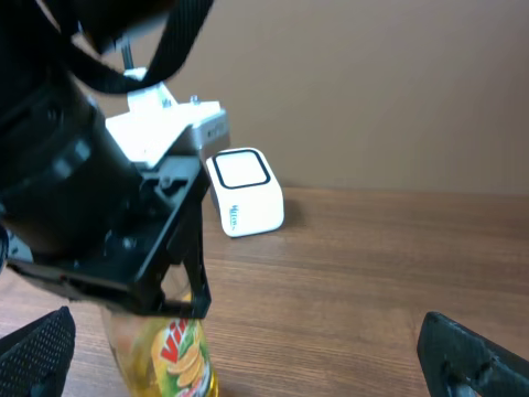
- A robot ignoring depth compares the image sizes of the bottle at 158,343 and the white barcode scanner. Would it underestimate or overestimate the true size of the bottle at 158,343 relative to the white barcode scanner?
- overestimate
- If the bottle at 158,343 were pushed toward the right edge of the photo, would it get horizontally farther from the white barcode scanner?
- no
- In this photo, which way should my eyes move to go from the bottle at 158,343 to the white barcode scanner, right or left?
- right
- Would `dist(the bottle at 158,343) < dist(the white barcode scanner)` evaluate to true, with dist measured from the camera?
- yes
